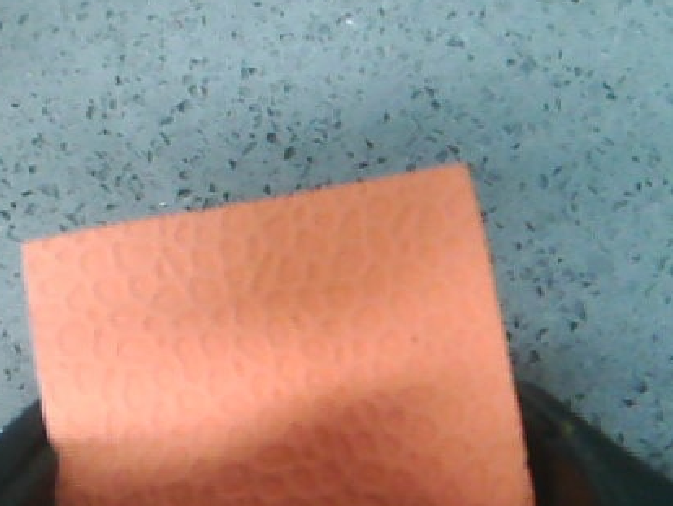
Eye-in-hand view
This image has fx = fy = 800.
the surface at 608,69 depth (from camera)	7.0 inches
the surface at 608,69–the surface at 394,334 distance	4.2 inches
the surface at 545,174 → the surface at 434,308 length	3.2 inches
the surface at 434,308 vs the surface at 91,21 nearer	the surface at 434,308
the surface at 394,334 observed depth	3.9 inches
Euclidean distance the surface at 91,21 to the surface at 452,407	4.9 inches
